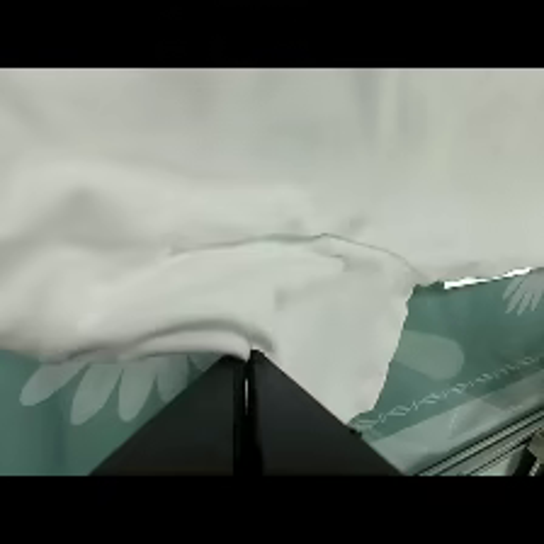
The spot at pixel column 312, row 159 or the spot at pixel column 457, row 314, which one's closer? spot at pixel column 312, row 159
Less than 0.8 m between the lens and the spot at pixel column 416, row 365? yes
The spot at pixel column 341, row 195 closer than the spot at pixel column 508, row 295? yes
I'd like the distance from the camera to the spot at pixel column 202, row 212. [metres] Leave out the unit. 0.201
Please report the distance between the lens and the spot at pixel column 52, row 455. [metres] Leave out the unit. 0.210
